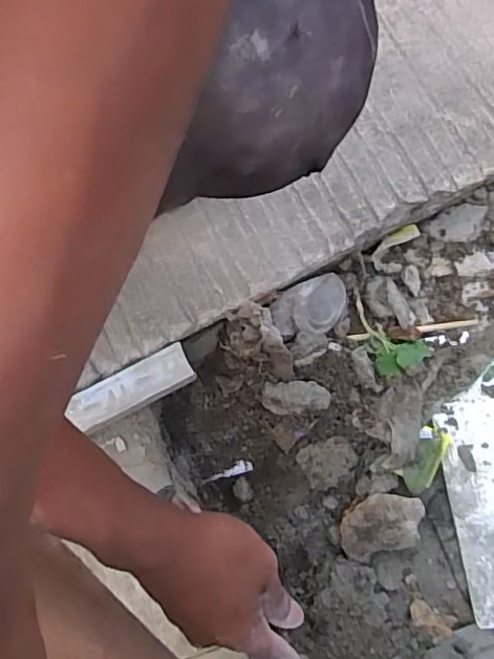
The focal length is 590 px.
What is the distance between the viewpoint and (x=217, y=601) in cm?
34.1

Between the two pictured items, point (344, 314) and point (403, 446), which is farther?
point (344, 314)

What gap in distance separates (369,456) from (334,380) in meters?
0.07

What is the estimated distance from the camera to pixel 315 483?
0.52m

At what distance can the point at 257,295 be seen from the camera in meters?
0.50

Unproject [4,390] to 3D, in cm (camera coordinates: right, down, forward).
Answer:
(-5.8, 1.5, 13.9)

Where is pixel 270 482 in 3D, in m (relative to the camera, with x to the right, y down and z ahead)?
(0.021, 0.138, 0.539)

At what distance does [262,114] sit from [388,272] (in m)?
0.40

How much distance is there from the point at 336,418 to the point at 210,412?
113 mm

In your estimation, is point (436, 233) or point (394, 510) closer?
point (394, 510)

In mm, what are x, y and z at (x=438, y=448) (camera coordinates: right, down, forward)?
(166, 103, 519)

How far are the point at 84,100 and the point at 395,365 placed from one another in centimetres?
43.2

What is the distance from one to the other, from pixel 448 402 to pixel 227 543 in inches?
10.45

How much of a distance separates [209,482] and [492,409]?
25.7cm

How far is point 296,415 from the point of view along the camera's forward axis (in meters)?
0.53

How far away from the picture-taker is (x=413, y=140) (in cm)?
53.1

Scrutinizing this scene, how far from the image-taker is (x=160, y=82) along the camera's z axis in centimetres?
15.3

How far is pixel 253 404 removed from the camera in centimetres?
53.8

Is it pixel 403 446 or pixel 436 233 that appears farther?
pixel 436 233

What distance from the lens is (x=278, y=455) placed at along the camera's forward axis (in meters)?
0.54

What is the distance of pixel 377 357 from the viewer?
1.747 feet
